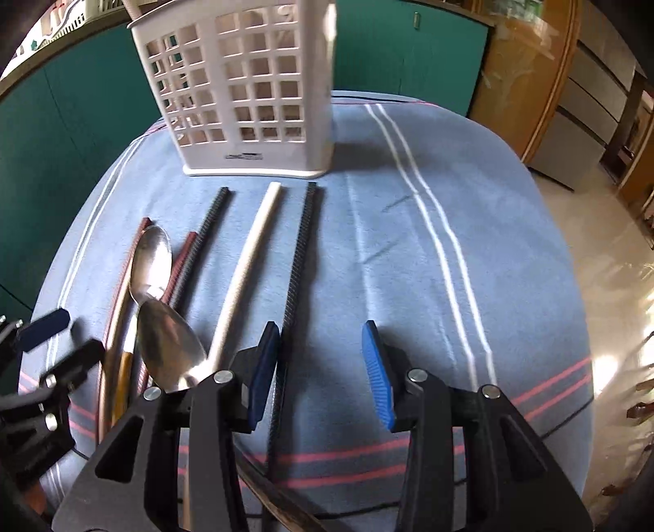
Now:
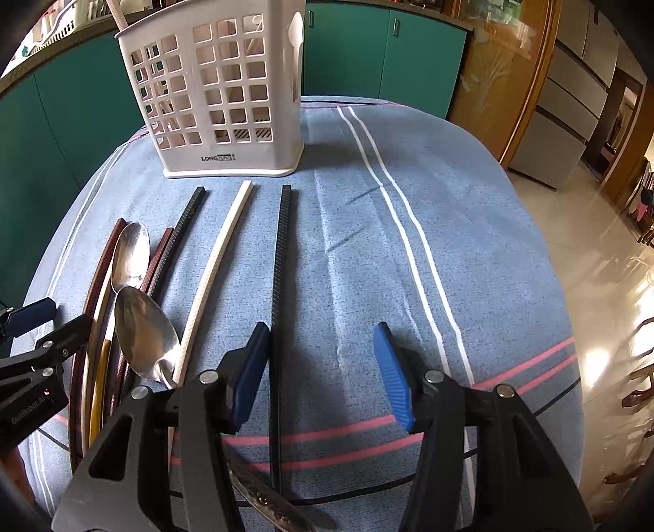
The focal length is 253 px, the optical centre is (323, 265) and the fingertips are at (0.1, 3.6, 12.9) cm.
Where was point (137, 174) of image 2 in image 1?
[155, 170]
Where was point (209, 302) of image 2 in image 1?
[238, 315]
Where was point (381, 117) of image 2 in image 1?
[413, 117]
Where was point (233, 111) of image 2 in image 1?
[260, 108]
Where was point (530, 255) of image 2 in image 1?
[559, 271]
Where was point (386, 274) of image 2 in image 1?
[422, 291]
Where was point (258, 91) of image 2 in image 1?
[289, 88]
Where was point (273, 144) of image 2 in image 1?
[304, 144]
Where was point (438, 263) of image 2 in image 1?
[473, 280]
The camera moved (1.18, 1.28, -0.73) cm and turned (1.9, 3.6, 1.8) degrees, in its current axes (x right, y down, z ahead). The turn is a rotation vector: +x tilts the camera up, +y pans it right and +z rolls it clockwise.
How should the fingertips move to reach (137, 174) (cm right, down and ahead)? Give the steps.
In image 1: (155, 170)
Lens distortion: too large to triangulate
Depth ≈ 20.8 cm
Right of the camera ≈ -20.6 cm
Down from the camera ≈ -10.1 cm
From the fingertips = (right, down, depth) − fingertips = (-20.6, -10.1, 20.8) − (0.1, 3.6, 12.9) = (-20.7, -13.7, 7.9) cm
Would closing now pinch that exact spot? no
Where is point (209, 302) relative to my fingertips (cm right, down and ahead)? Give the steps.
In image 1: (238, 315)
Lens distortion: small
Without the rotation = (238, 315) rotated by (-1.9, -3.6, -1.8) degrees = (221, 328)
Parallax in y = 328 − 302 = 26 px
Pixels from centre = 328 − 265 = 63 px
Depth = (focal length × move down − pixels from centre × move ahead) / parallax = (253 × 1.28 − 63 × (-0.73)) / 26 = (323.84 − (-45.99)) / 26 = 369.83 / 26 = 14.2 cm
Right of the camera ≈ -7.0 cm
Down from the camera ≈ 2.2 cm
From the fingertips = (right, down, depth) − fingertips = (-7.0, 2.2, 14.2) − (0.1, 3.6, 12.9) = (-7.1, -1.4, 1.3) cm
Would closing now pinch that exact spot? no
